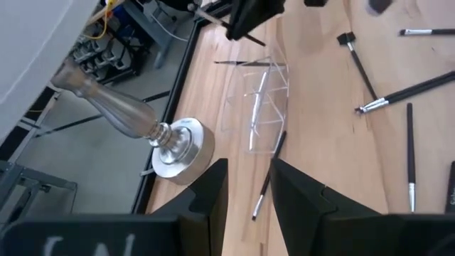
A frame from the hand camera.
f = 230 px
<question>How far must the fingertips go to be at the dark-handled brush at pixel (283, 134)? Round it.</question>
<answer>Roughly 26 cm</answer>
